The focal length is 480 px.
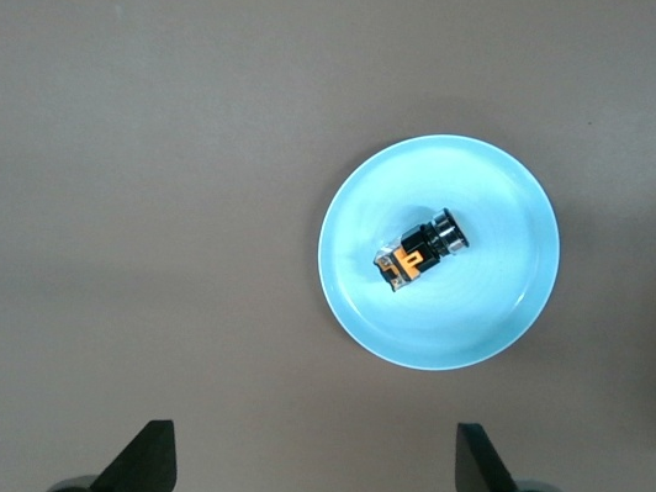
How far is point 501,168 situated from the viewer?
0.36m

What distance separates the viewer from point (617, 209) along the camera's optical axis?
371 millimetres

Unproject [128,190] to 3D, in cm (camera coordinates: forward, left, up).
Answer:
(39.7, 16.2, 4.5)

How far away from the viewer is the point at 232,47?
0.37 meters

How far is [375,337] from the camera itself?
1.294ft

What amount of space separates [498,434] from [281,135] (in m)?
0.32

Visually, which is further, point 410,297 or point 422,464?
point 422,464

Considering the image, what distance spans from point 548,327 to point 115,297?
1.211 ft

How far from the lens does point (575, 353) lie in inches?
15.46

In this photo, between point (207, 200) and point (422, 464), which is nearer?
point (207, 200)

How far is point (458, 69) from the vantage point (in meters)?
0.36

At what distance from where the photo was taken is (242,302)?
1.335 ft

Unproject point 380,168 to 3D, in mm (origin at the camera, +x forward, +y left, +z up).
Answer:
(371, -41, 60)

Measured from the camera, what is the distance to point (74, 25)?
379mm

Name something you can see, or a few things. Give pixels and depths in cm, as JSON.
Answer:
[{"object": "switch", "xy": [419, 254], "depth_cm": 34.9}]

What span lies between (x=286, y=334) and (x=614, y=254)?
0.28 m

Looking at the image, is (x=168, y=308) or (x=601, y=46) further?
(x=168, y=308)

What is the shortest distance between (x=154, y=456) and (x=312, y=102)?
29.7 centimetres
